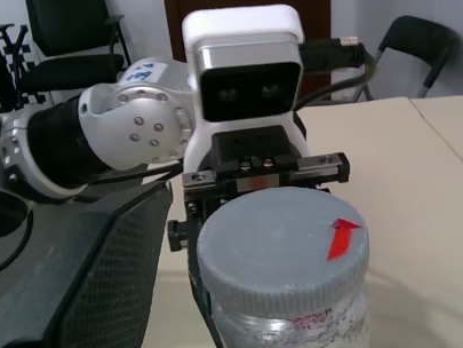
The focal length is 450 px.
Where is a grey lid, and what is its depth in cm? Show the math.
Location: (264, 246)
Opposite edges: (198, 252), (368, 252)
Size in the image = 368 - 198 = 170 px
Physical size ~ 4.3 cm
Depth = focal length * physical size / size in the image = 450 * 4.3 / 170 = 11.4 cm
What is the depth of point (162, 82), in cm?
27.4
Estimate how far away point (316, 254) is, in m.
0.113
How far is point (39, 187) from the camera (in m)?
0.287
